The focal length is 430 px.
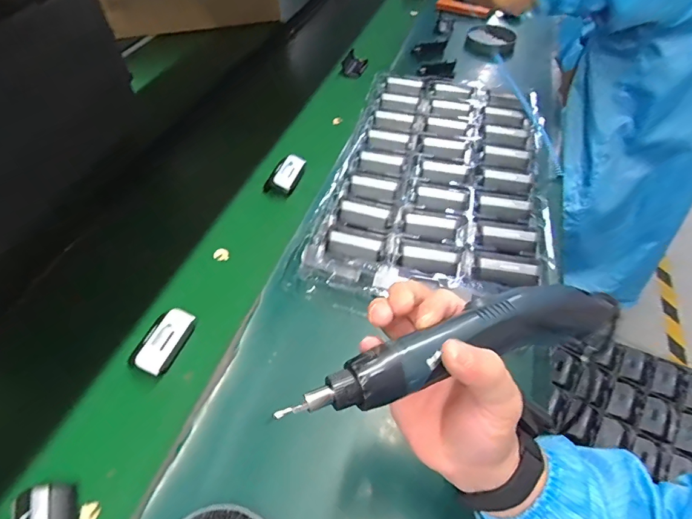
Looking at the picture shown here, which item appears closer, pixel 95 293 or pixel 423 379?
pixel 423 379

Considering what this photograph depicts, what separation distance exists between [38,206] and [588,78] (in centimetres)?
91.5

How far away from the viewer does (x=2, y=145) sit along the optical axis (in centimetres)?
54.1

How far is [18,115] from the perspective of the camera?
55.3 cm

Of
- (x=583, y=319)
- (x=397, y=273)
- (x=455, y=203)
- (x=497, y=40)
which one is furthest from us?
(x=497, y=40)

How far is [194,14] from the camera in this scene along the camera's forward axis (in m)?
1.164

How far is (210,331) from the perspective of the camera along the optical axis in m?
0.566

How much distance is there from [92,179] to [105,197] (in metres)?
0.030

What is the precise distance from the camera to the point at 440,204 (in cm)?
57.4

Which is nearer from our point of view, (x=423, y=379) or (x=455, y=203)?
(x=423, y=379)

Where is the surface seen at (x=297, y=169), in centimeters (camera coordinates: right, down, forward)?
(-7.6, -14.3, 67.9)

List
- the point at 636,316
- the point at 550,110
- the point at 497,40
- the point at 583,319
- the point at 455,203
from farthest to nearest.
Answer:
the point at 636,316 → the point at 497,40 → the point at 550,110 → the point at 455,203 → the point at 583,319

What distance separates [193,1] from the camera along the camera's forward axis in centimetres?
113.9

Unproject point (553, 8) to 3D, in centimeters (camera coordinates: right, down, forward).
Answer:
(30.8, -37.3, 63.5)

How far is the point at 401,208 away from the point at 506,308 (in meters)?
0.324

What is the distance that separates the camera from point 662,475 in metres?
0.742

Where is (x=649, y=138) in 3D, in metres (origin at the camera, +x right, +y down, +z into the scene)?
(0.525, -0.210, 0.740)

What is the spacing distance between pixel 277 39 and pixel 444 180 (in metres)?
0.768

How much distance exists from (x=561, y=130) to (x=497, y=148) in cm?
24.1

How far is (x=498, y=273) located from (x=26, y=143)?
0.621m

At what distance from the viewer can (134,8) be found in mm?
1100

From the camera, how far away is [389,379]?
24.0 cm

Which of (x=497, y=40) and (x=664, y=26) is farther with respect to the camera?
(x=497, y=40)
